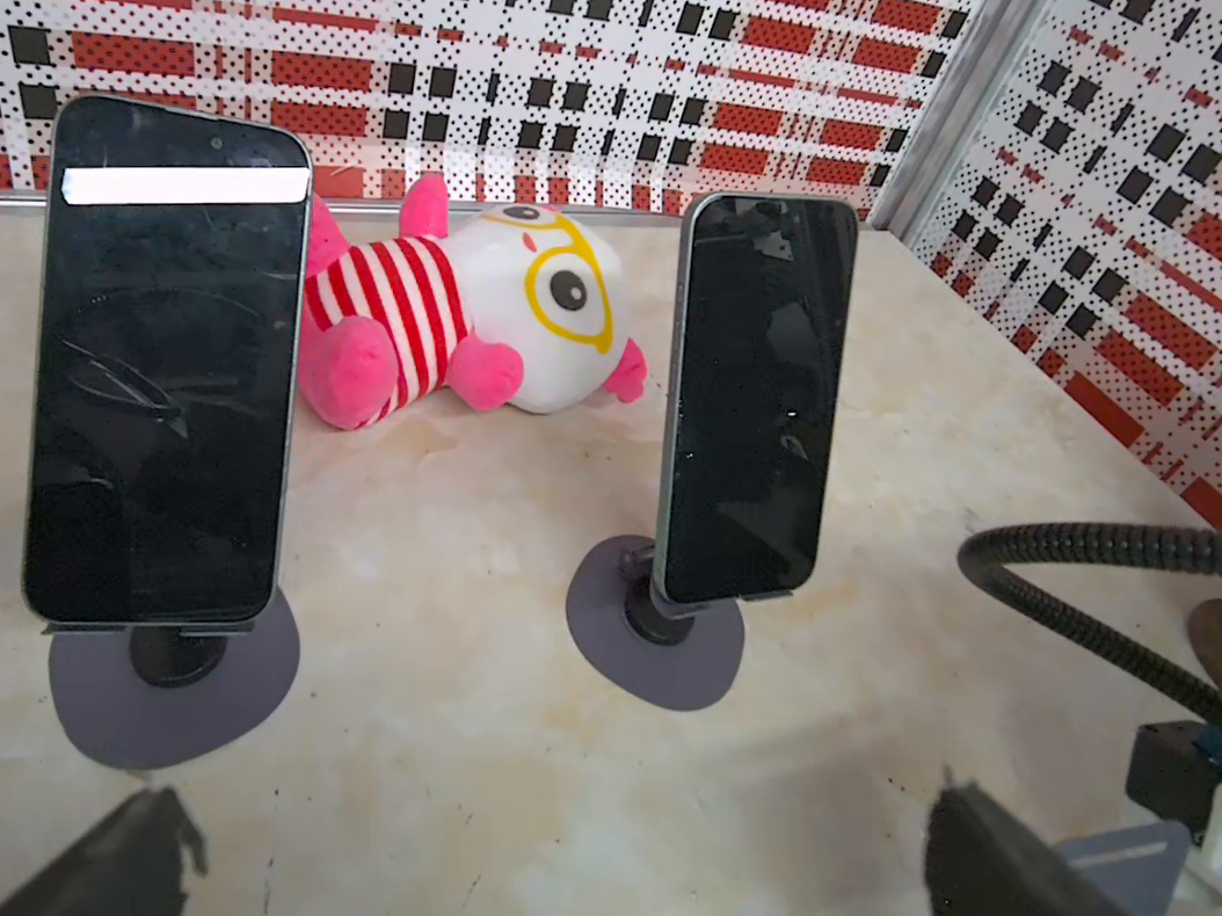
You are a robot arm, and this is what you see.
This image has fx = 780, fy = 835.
Along the image's horizontal, which way should someone push the plain phone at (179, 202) to move it toward the plush toy, right or left? Answer: right
A robot reported the plush toy as the less distant object compared with the plain phone. Was that report accurate? Answer: no
If I drag the plain phone straight away from the plush toy, which way does it move in the image, right or left? Answer: left
Dragging both straight at the camera, does the plush toy reach it before the plain phone? Answer: no
